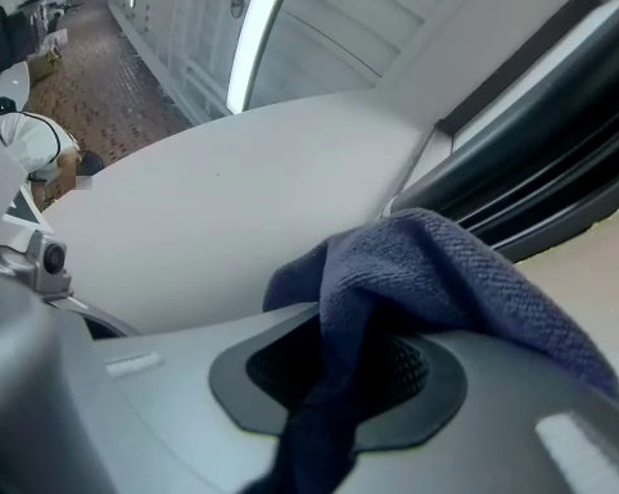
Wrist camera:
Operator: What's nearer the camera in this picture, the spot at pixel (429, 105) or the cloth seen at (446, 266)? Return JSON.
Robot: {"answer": "cloth seen at (446, 266)"}
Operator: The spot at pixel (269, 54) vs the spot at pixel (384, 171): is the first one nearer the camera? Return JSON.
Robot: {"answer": false}
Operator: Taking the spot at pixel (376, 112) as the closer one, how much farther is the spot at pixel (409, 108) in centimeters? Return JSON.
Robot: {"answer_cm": 20.3}
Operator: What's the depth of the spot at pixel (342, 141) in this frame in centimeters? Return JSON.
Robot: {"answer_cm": 33.4}
